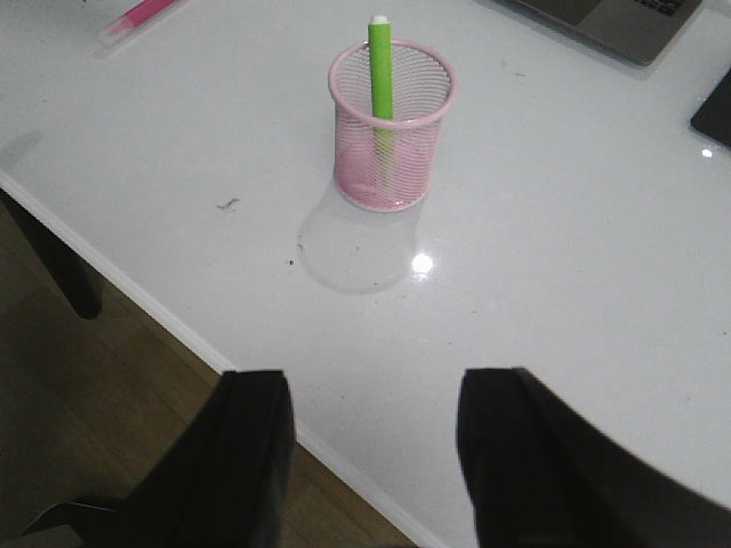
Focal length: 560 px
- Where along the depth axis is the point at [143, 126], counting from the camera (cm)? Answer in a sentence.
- In camera coordinates, the point at [143, 126] has a depth of 48.8cm.
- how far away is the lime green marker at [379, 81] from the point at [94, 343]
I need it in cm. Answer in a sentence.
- distance from the point at [94, 343] to the lime green marker at [379, 81] is roughly 98.5cm
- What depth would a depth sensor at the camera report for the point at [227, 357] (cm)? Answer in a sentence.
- The depth of the point at [227, 357] is 37.7cm.
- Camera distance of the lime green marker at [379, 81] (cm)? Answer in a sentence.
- The distance from the camera to the lime green marker at [379, 81] is 40.5cm.
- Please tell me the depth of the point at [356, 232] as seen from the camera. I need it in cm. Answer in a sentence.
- From where the picture was taken, the point at [356, 232] is about 43.9cm away.
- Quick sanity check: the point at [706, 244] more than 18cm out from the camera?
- yes
